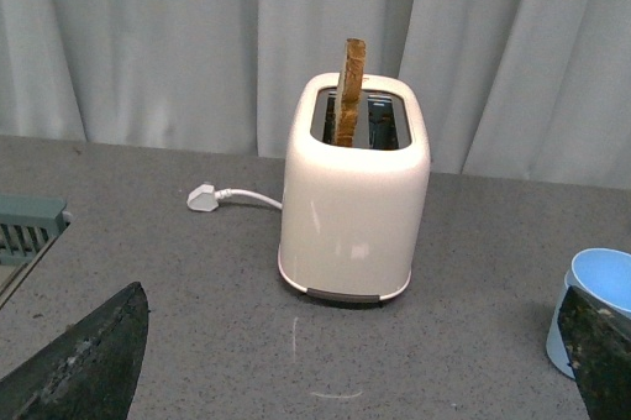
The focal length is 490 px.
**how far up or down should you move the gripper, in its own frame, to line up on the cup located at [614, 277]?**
down 199 mm

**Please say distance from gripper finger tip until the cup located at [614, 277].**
422 mm

